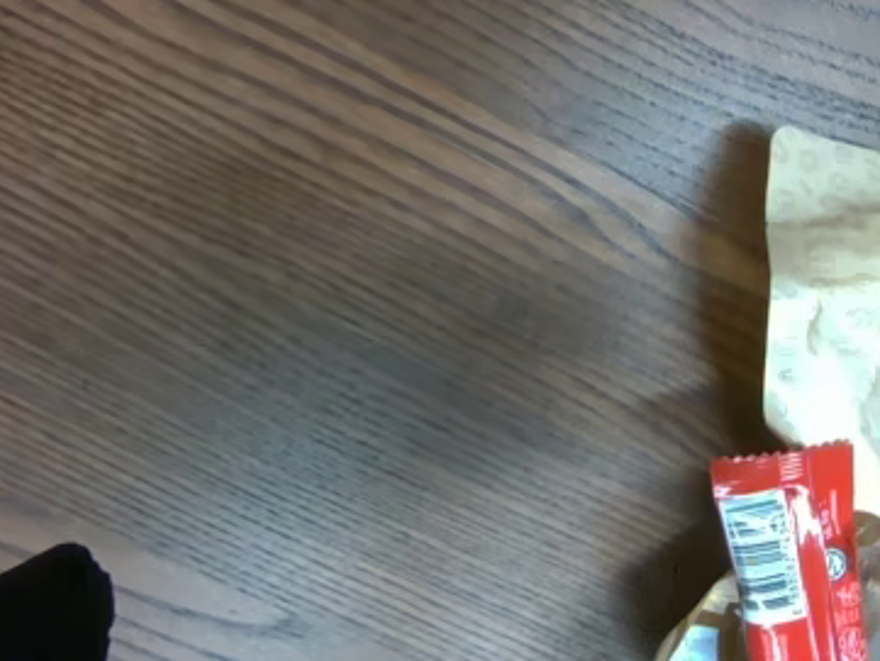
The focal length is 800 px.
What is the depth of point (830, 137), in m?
0.215
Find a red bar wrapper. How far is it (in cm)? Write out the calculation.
Position in the image: (781, 491)
Opposite edges: (745, 605), (859, 595)
Size in pixels = sqrt((859 - 745)^2 + (605 - 595)^2) = 114 px
Physical size ≈ 2.8 cm
Distance from the camera = focal length * physical size / size in pixels = 800 * 2.8 / 114 = 19.6 cm
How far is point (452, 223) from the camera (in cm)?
21.5
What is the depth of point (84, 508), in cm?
23.1
